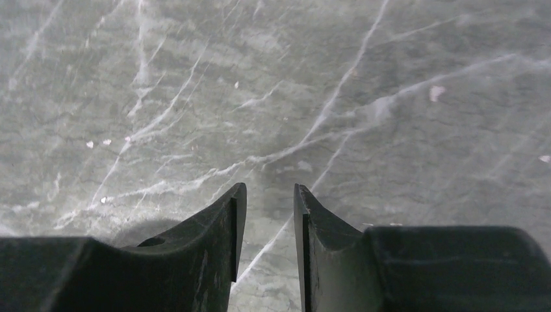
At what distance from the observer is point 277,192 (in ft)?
0.565

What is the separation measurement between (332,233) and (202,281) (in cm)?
3.6

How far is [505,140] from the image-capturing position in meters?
0.164

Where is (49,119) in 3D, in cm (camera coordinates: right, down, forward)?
(-14.2, -2.2, 17.0)

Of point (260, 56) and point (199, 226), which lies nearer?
point (199, 226)

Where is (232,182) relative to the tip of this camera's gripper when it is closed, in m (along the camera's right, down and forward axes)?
(-0.023, -0.002, 0.023)

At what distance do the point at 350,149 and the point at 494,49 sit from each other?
0.321 ft

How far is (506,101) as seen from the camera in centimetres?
16.1

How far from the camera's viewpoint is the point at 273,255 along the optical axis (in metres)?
0.178

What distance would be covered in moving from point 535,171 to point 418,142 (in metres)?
0.072

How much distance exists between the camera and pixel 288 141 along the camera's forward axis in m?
0.168

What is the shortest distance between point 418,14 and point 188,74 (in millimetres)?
135

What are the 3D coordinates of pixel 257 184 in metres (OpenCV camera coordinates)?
(-0.014, 0.018, 0.172)

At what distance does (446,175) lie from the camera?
0.168m

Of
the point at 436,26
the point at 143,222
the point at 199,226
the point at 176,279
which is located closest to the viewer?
the point at 176,279

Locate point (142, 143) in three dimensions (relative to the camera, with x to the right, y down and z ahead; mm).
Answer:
(-84, -7, 171)

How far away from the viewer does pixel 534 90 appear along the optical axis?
160 mm

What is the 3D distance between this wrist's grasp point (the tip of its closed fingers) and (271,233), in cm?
4.0

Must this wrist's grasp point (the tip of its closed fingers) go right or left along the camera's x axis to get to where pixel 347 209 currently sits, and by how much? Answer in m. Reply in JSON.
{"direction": "right", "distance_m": 0.047}

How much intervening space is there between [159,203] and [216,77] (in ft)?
0.280

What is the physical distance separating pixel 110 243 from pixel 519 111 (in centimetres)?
26.2

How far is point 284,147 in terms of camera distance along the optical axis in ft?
0.553

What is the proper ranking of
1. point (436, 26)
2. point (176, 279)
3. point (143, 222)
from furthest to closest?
point (143, 222)
point (436, 26)
point (176, 279)

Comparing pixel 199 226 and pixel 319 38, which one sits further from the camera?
pixel 319 38

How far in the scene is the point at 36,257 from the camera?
0.032m

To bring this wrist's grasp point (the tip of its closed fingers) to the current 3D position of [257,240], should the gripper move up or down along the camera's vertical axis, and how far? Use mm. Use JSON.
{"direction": "down", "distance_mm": 35}

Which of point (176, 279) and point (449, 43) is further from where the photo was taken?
point (449, 43)
